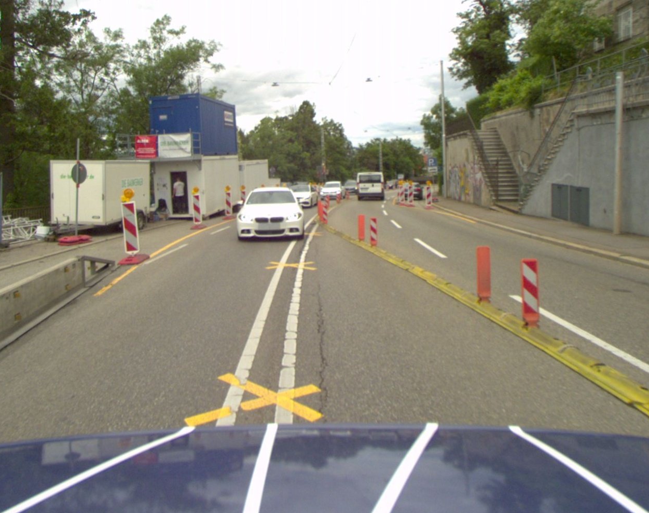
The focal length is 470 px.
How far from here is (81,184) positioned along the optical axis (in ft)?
41.5

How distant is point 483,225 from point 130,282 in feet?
42.3

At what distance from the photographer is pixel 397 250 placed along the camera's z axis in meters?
11.7

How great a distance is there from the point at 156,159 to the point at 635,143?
1660cm

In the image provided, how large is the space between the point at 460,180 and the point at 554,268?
72.1ft

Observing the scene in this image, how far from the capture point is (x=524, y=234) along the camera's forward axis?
1370 cm

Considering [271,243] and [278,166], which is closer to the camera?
[271,243]

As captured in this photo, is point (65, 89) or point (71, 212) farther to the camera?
point (65, 89)

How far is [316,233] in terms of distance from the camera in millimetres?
15116

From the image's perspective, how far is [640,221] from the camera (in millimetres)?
11723

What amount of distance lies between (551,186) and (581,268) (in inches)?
298

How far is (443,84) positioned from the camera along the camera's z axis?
34.1 metres

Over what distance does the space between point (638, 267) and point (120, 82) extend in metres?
25.1

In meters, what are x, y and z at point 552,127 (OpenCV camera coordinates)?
(8.77, -5.09, 18.95)

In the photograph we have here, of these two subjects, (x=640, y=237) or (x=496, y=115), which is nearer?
(x=640, y=237)

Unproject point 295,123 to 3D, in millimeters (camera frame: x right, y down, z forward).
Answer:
(-4244, -18677, 64399)

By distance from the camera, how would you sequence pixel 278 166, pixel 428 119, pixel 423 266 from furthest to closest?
pixel 278 166 → pixel 428 119 → pixel 423 266

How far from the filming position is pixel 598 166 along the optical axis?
13.2 m

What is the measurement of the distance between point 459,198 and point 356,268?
23.8m

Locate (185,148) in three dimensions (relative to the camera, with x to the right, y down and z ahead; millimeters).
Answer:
(-6026, -4604, 19352)

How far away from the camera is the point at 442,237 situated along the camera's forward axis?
13.9 m

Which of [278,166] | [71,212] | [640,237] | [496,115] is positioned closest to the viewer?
[640,237]

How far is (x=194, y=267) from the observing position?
31.4ft
